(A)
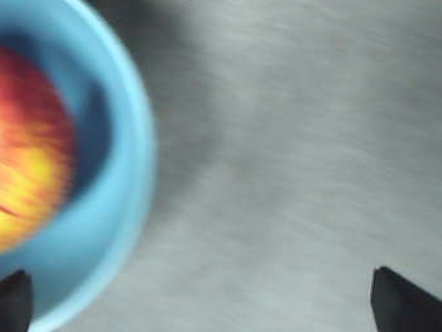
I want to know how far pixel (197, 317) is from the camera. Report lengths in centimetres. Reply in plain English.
Maybe 22.9 cm.
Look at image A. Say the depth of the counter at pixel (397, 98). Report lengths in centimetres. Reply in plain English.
The camera is 23.1 cm from the counter at pixel (397, 98).
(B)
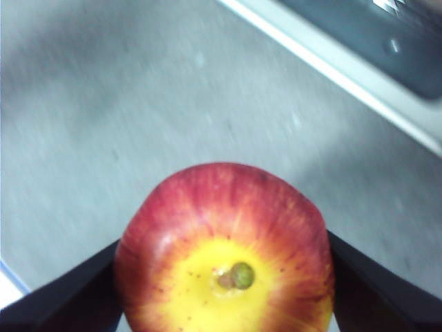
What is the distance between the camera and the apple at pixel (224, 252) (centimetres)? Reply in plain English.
The apple at pixel (224, 252) sits about 7.9 cm away.
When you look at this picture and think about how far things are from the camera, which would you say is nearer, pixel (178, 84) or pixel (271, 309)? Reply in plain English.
Looks like pixel (271, 309).
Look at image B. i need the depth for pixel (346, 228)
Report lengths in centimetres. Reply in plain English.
Approximately 29.0 cm.
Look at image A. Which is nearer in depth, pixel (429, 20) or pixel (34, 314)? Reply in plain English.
That would be pixel (34, 314).
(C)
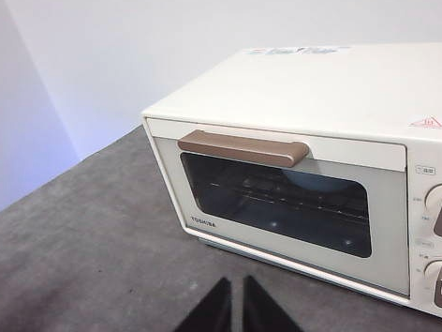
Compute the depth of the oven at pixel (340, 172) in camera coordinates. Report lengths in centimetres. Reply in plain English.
It's 34.9 cm away.
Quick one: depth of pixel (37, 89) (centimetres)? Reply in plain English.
Depth: 121.1 cm.
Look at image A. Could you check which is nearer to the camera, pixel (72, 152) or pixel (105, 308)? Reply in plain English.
I'd say pixel (72, 152).
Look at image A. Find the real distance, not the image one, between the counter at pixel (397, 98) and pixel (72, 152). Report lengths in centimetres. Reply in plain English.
I'd say 12.8 cm.
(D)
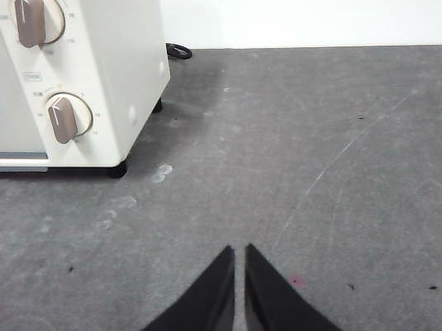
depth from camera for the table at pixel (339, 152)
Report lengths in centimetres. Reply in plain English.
Approximately 38.1 cm.
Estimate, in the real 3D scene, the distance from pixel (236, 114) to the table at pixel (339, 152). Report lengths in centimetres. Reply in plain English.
Straight line: 14.4 cm.
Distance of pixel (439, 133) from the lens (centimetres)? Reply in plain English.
About 40.2 cm.
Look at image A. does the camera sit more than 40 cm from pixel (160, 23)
Nope
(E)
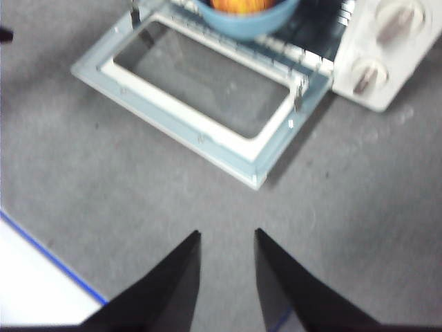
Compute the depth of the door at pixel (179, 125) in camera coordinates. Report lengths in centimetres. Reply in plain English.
36.0 cm, roughly.
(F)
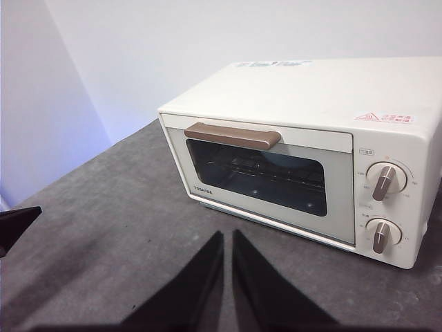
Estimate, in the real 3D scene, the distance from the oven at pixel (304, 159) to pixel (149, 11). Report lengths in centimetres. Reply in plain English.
Around 72.5 cm.
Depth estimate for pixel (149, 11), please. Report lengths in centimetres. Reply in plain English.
Pixel (149, 11) sits about 86.8 cm away.
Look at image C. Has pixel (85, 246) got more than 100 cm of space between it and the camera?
Nope
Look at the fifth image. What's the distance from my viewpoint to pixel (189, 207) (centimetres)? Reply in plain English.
It's roughly 36.5 cm from the lens.
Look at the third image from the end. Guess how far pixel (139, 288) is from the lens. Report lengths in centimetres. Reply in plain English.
It's roughly 25.4 cm from the lens.
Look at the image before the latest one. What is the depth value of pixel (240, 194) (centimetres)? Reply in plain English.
The camera is 36.6 cm from pixel (240, 194).
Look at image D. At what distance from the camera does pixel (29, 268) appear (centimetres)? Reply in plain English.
It's about 27.5 cm away.
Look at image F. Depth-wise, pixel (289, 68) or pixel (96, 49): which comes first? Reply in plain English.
Pixel (289, 68), I think.
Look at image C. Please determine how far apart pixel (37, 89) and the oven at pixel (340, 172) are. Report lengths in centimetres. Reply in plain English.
Roughly 107.7 cm.
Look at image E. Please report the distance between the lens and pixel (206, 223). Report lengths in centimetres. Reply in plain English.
Close to 35.6 cm.
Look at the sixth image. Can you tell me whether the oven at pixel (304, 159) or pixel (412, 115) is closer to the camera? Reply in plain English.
Pixel (412, 115) is in front.
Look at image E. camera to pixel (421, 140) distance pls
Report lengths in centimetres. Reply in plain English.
36.9 cm, roughly.
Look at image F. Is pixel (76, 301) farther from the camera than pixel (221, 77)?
Nope
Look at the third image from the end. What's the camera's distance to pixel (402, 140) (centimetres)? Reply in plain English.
About 39.3 cm.
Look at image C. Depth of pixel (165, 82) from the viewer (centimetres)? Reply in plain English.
Its depth is about 98.0 cm.
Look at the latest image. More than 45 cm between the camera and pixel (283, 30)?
Yep
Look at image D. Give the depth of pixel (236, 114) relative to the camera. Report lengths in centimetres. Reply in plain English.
Close to 46.8 cm.
